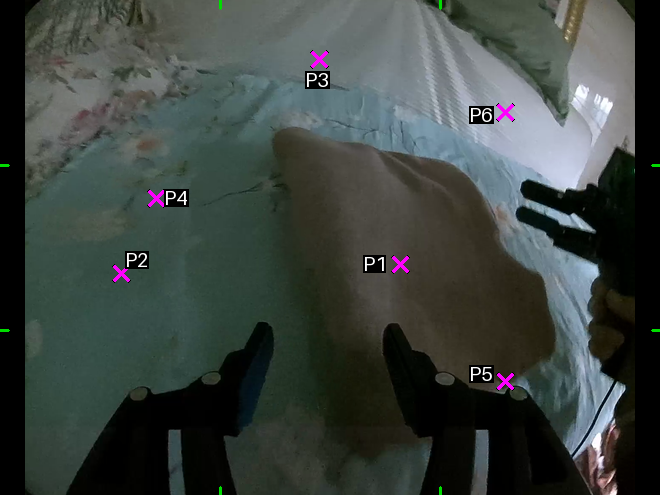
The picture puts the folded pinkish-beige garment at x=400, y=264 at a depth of 194 mm.
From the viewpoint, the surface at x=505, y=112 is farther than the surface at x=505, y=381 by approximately 353 mm.
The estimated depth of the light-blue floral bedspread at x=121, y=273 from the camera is 161 mm.
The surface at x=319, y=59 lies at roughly 439 mm from the camera.
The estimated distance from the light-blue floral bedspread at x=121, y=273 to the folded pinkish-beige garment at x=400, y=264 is 227 mm.
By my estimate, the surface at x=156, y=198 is 220 mm from the camera.
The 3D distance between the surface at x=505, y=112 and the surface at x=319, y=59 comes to 486 mm.
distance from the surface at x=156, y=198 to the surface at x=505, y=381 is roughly 358 mm
